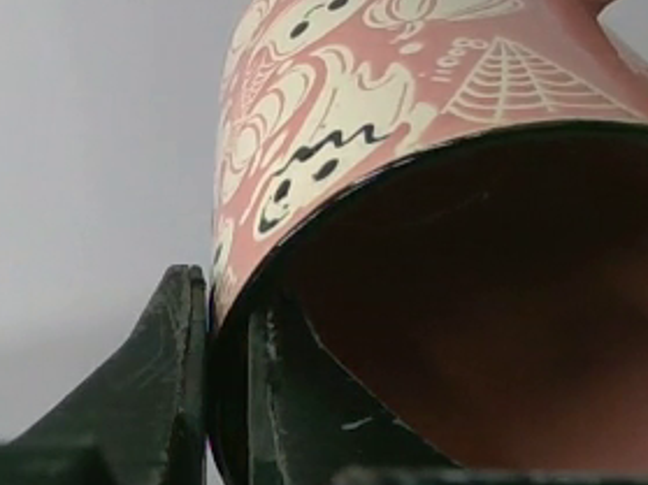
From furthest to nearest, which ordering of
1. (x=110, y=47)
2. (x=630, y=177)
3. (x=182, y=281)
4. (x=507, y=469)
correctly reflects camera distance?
(x=110, y=47) → (x=630, y=177) → (x=182, y=281) → (x=507, y=469)

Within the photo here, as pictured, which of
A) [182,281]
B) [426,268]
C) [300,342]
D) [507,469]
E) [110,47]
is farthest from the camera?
[110,47]

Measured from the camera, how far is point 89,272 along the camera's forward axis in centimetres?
70.0

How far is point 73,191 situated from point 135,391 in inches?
23.96

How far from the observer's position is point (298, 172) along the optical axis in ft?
0.412

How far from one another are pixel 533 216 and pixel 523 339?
0.024m

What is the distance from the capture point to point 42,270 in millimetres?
691

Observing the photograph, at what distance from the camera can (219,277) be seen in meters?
0.131

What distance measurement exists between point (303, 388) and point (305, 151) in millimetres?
42

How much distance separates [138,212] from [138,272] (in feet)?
0.164

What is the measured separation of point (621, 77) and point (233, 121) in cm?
6.5

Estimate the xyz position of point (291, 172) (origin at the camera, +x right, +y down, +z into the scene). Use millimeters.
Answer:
(-5, -10, 127)

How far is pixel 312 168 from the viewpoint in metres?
0.123

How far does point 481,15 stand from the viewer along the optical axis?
14.1 centimetres

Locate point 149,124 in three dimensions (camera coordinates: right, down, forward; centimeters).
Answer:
(-13.2, -8.9, 67.2)

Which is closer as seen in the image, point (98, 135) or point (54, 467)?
point (54, 467)

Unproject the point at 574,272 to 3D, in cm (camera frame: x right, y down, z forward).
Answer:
(4.7, 0.5, 17.9)

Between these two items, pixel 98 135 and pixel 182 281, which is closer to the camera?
pixel 182 281

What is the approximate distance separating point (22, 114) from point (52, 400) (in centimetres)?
23.7

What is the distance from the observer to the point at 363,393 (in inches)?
3.79

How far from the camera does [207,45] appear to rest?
66.2 cm

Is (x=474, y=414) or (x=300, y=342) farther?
(x=474, y=414)

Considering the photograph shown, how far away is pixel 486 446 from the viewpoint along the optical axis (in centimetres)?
16.9
